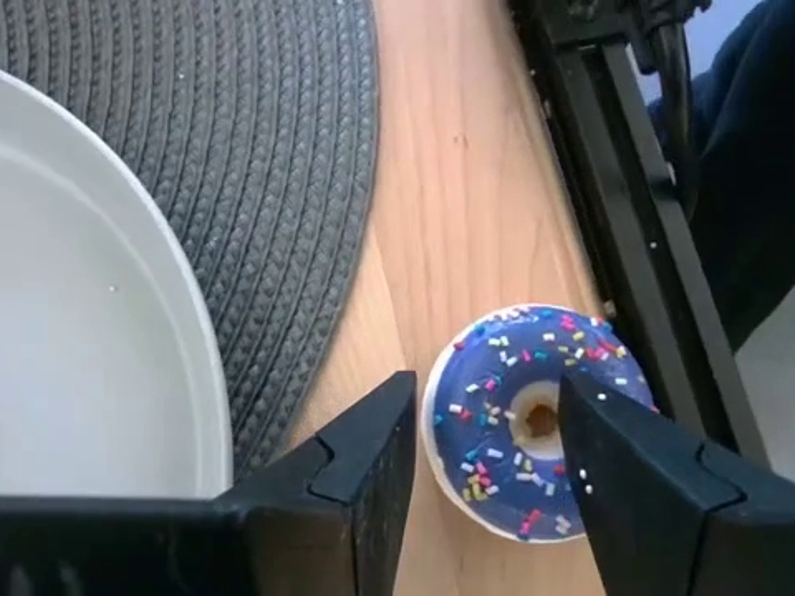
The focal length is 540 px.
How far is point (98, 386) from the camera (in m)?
0.120
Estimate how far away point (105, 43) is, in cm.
14.5
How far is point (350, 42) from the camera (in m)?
0.151
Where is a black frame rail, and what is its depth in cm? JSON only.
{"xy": [635, 182], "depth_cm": 14.1}
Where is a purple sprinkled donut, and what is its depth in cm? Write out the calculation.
Pixel: (509, 434)
Opposite edges: (470, 517), (585, 314)
Size in pixels = sqrt((585 - 470)^2 + (517 - 314)^2) = 233 px
Actual size ≈ 5.1 cm
Distance from the camera = focal length * actual size / size in pixels = 540 * 5.1 / 233 = 11.8 cm
